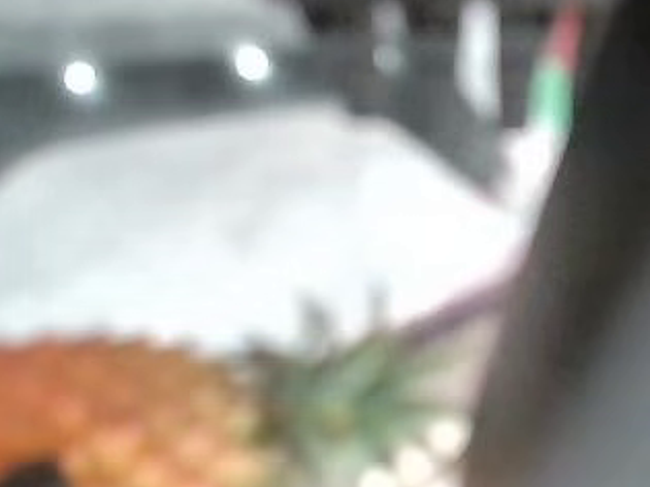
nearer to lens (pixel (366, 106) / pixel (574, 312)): Pixel (574, 312)
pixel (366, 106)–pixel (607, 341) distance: 10cm
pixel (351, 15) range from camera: 11cm
